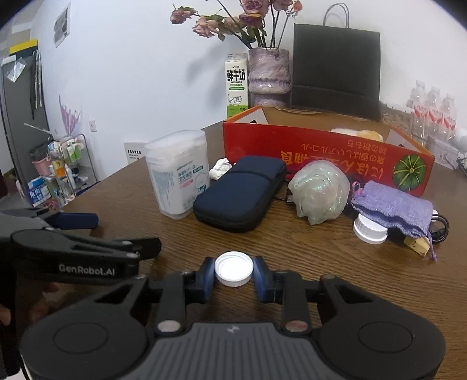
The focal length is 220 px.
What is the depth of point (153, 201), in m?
0.269
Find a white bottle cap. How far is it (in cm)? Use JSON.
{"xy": [368, 231], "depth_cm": 18.4}
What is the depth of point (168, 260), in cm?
18.5
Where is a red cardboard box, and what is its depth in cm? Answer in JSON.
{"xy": [294, 136], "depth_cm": 27.5}
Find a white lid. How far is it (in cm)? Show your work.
Position in the image: (234, 267)
Opposite edges: (234, 251), (234, 286)
Size in pixels = 286 - 251 = 35 px
True size ≈ 2.6 cm
Distance = focal length * true size / size in pixels = 220 * 2.6 / 35 = 16.3 cm
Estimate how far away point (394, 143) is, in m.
0.355
